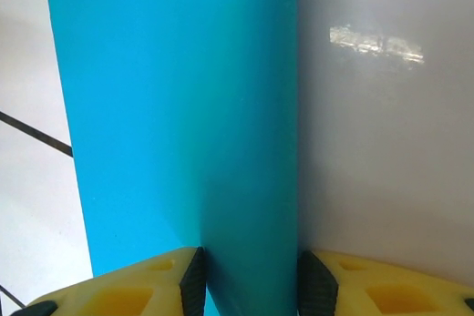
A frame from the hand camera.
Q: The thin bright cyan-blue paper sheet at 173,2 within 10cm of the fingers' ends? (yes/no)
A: Yes.
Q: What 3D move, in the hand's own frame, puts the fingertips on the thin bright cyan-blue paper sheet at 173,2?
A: Left 1.9cm, then up 6.3cm, then forward 1.3cm.
